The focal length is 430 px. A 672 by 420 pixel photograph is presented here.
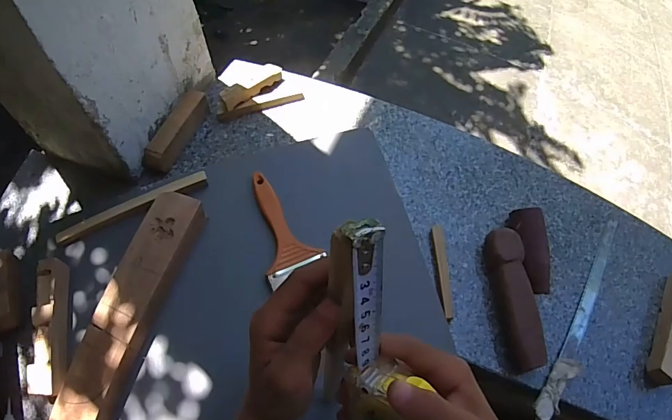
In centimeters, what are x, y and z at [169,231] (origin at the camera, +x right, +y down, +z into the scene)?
(-18.1, 1.8, 44.0)

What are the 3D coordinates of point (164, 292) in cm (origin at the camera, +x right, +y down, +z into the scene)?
(-18.2, 8.2, 42.2)

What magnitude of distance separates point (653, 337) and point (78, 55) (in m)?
0.75

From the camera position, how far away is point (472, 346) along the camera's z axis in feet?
1.42

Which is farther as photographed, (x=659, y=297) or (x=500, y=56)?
(x=500, y=56)

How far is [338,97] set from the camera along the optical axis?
1.958 ft

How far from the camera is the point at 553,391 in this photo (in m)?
0.40

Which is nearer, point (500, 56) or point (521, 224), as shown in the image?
point (521, 224)

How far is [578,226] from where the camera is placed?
1.678ft

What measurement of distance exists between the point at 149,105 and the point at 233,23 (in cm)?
202.1

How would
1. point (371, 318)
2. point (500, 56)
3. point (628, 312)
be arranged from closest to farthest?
point (371, 318) < point (628, 312) < point (500, 56)

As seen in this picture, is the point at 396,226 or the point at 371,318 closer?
the point at 371,318

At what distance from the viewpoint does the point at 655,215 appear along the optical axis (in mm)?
1624

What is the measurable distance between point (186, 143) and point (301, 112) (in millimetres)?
163

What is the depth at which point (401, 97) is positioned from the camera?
1820 millimetres

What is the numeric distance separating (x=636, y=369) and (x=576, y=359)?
0.10 meters

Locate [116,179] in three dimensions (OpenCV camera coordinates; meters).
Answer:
(-0.298, -0.053, 0.532)

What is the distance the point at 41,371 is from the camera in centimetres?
36.2

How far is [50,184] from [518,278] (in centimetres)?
64.6

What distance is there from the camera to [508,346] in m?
0.42

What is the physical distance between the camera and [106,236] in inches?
18.57

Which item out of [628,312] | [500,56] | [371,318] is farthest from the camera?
[500,56]

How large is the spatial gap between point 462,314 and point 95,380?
1.320 feet
